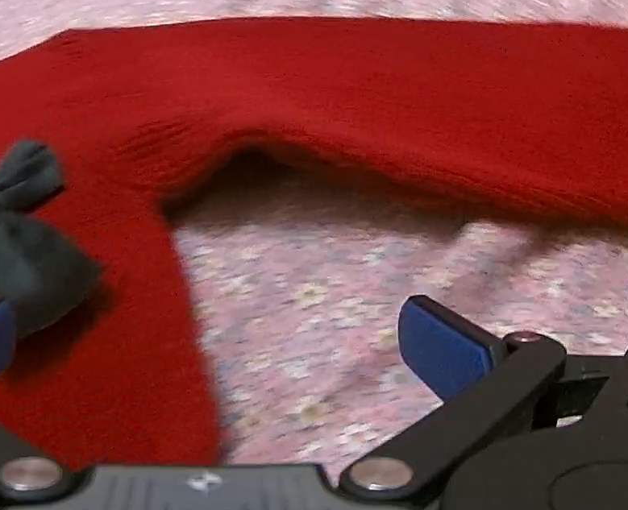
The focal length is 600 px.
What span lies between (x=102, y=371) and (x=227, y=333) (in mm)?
50

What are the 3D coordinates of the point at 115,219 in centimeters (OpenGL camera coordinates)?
(-8.7, 1.5, -25.3)

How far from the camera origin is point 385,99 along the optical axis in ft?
0.855

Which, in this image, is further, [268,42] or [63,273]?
[268,42]

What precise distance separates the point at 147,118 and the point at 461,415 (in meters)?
0.233

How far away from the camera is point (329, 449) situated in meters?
0.190

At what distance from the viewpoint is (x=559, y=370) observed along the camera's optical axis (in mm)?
87

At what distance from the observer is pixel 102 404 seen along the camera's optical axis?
208 millimetres

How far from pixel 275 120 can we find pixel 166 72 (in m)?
0.107

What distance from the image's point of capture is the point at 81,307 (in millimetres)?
230

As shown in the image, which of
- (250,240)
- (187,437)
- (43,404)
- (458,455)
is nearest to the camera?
(458,455)

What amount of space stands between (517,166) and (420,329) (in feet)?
0.411

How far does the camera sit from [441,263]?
8.91 inches

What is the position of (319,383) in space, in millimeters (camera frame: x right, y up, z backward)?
(3, -46, -211)

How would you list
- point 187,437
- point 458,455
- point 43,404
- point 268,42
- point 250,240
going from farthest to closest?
point 268,42 > point 250,240 > point 43,404 > point 187,437 > point 458,455

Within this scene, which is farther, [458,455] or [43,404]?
[43,404]

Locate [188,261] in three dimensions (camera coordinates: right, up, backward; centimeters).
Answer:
(-5.2, -0.3, -24.7)

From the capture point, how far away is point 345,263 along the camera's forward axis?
9.33 inches

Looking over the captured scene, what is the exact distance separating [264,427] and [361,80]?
0.160 meters

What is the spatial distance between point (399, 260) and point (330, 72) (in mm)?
102

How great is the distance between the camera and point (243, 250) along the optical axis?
0.804 feet

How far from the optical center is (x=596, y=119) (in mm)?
237

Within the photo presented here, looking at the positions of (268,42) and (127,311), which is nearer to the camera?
(127,311)
